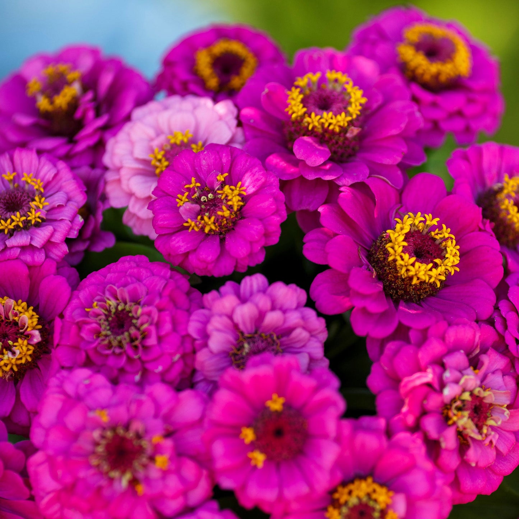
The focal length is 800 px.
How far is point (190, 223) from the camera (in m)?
0.212
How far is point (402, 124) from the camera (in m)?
0.229
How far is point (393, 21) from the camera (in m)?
0.295
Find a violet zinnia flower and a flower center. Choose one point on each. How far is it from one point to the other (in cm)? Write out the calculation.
Violet zinnia flower: pixel (403, 256), depth ≈ 21.3 cm
Flower center: pixel (415, 258), depth ≈ 21.3 cm
Difference across the image ≈ 0.3 cm
Depth difference = 21.3 - 21.3 = 0.0 cm
Distance = √(difference across the image² + depth difference²) = √(0.3² + 0.0²) = 0.3 cm
